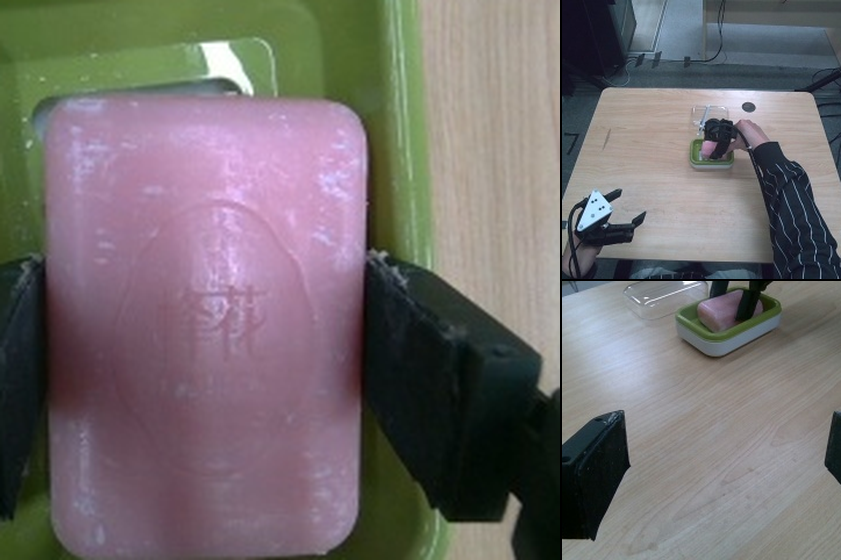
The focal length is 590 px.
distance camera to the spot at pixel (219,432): 8.0 cm
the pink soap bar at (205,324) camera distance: 7.8 cm
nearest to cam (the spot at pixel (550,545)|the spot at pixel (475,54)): The spot at pixel (550,545)
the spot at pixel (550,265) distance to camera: 15.9 cm
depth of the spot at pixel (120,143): 7.3 cm
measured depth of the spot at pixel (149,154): 7.4 cm
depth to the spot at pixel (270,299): 8.0 cm
